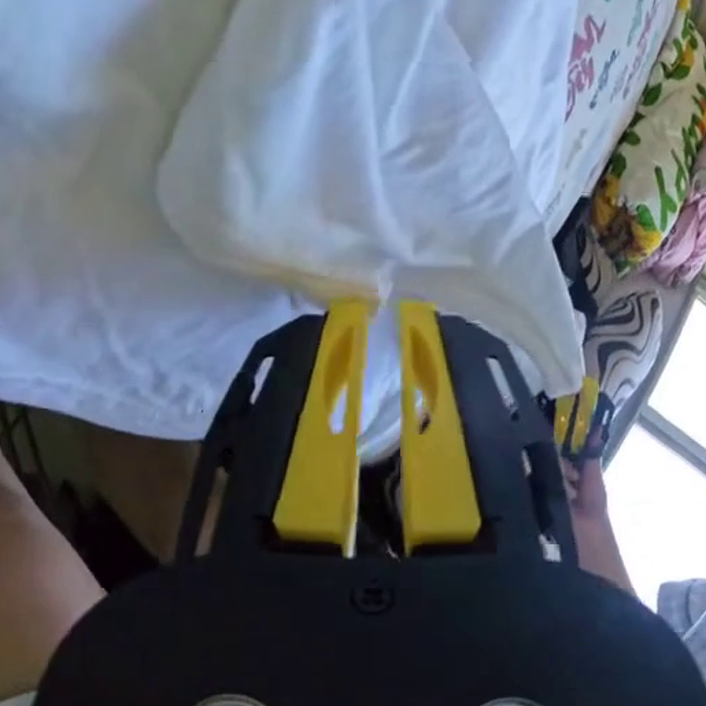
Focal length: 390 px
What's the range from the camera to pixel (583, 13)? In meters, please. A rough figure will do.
Pixel (583, 13) sits about 0.18 m away.
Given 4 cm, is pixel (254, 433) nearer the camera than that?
nope
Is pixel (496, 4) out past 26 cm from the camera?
nope
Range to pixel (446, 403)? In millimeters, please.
It's 86 mm away.
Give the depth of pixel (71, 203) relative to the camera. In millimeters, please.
I'd say 76 mm.
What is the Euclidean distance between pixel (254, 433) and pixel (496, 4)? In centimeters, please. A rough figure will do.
I'd say 19 cm.
